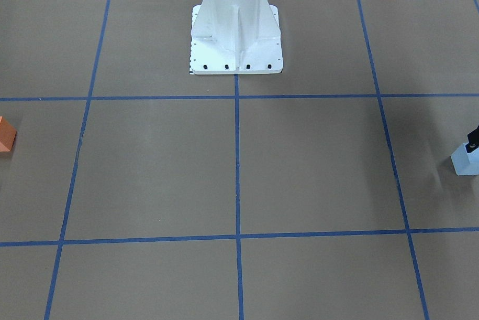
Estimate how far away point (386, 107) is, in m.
1.013
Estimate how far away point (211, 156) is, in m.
0.920
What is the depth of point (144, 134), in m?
0.931
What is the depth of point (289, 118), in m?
0.977
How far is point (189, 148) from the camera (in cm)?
92.2
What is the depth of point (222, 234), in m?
0.838
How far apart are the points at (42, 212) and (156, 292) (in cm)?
33.5
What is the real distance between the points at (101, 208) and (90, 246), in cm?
9.1
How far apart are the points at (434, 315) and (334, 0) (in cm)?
98.7
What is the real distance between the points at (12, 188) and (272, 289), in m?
0.654
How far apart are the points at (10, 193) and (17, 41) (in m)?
0.487
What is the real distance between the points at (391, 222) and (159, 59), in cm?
77.9
